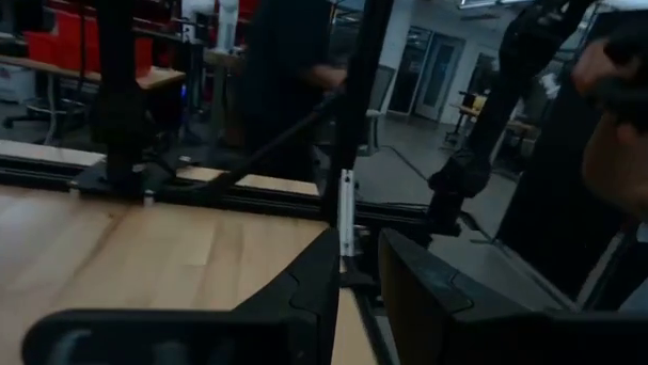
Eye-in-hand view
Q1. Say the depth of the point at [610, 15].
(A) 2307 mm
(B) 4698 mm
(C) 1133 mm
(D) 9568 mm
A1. (A) 2307 mm

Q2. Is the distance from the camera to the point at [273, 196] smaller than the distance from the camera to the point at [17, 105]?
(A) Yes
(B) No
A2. (A) Yes

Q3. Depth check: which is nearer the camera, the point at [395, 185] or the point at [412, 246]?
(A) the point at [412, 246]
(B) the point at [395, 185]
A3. (A) the point at [412, 246]

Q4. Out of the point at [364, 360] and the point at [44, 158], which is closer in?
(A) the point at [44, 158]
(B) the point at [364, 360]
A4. (B) the point at [364, 360]

